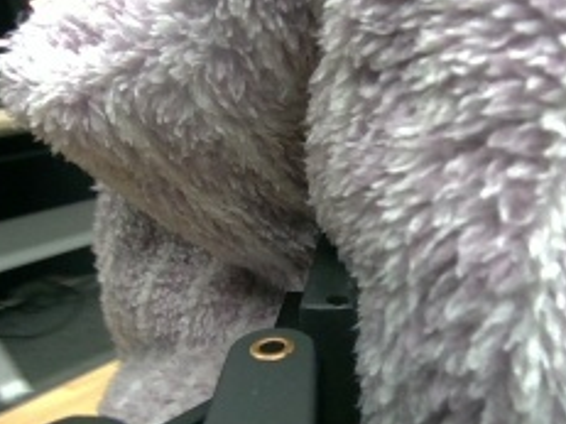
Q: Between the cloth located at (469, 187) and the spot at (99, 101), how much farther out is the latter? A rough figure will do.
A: The difference in camera distance, the spot at (99, 101) minus the cloth located at (469, 187), is 32 mm.
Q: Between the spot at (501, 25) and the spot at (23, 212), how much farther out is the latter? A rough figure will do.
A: The difference in camera distance, the spot at (23, 212) minus the spot at (501, 25), is 1737 mm.
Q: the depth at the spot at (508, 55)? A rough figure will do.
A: The camera depth at the spot at (508, 55) is 60 mm.
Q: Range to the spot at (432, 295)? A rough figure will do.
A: The distance between the lens and the spot at (432, 295) is 63 mm.
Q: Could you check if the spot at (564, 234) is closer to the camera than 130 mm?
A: Yes.
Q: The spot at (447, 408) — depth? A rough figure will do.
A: Seen from the camera, the spot at (447, 408) lies at a depth of 63 mm.
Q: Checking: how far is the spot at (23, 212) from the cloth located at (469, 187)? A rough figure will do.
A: The actual distance between the spot at (23, 212) and the cloth located at (469, 187) is close to 1914 mm.
